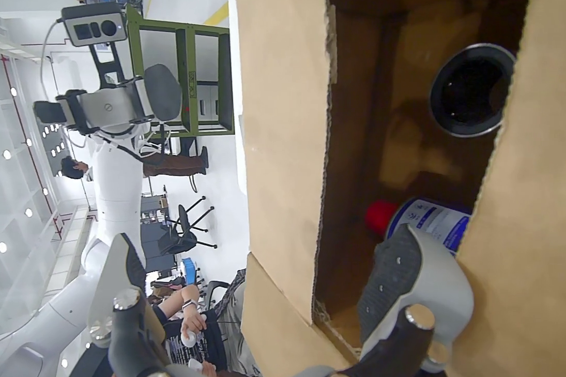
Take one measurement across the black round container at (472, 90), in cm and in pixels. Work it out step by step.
Real size ≈ 5.7 cm
Edge pixels: (458, 137), (480, 43)
Size in pixels = √((480 - 458)² + (137 - 43)²) = 97 px
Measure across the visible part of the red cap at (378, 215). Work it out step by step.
Real size ≈ 3.3 cm
Edge pixels: (372, 229), (386, 200)
Size in pixels = √((386 - 372)² + (229 - 200)²) = 32 px
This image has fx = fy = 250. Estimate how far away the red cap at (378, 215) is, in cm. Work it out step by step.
Depth = focal length · real size / size in pixels = 250 · 3.3 / 32 = 25.8 cm
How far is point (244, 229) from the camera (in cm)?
243.7
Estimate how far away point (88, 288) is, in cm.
48.2
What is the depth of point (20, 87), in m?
5.033
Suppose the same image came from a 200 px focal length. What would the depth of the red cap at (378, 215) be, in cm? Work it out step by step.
Depth = focal length · real size / size in pixels = 200 · 3.3 / 32 = 20.6 cm
